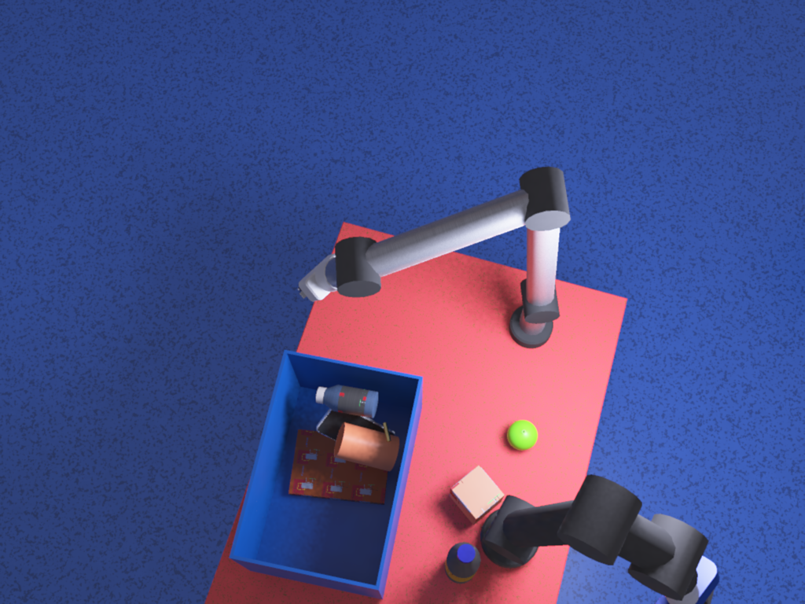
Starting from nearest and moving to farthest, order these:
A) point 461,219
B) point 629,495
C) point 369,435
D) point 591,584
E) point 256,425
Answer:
1. point 629,495
2. point 461,219
3. point 369,435
4. point 591,584
5. point 256,425

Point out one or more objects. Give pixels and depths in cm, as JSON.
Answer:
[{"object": "book", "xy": [332, 473], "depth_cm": 184.1}, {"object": "bottle", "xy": [349, 400], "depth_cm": 172.1}]

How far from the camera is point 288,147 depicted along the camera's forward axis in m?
3.003

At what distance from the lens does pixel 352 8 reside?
10.504 ft

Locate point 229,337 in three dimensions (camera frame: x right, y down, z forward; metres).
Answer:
(-0.512, 0.106, 2.768)

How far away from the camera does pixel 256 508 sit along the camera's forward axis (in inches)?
67.53

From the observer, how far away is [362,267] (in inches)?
56.28

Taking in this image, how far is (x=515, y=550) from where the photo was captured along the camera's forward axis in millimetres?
1646

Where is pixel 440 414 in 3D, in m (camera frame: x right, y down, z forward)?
(0.077, 0.228, 1.905)

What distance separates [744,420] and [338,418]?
1402 mm

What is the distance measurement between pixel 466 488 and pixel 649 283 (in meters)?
1.282

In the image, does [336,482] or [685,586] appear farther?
[336,482]

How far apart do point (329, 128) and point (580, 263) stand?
0.912 metres

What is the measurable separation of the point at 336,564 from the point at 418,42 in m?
1.933

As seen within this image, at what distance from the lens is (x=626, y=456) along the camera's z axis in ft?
8.608

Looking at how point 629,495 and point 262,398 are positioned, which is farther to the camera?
point 262,398

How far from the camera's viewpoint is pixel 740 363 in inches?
107.05

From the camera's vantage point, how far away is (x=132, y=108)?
306.5cm
